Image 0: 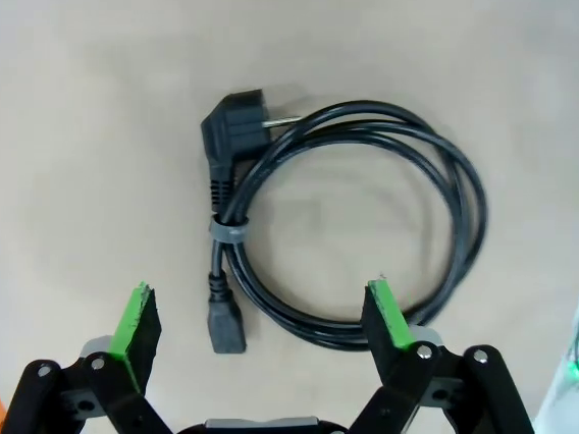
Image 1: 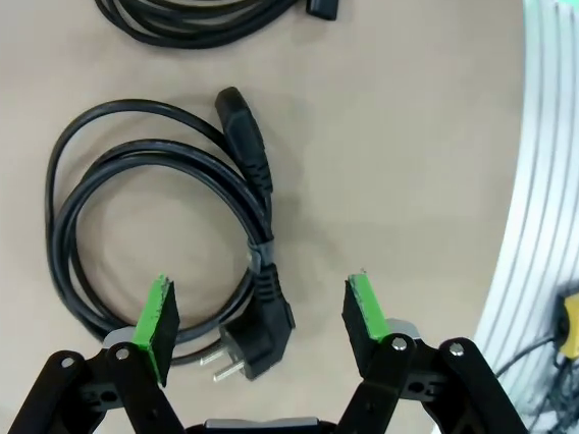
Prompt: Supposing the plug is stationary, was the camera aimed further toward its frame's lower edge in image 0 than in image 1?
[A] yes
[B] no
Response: [B]

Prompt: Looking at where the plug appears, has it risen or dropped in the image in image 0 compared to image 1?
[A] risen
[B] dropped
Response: [B]

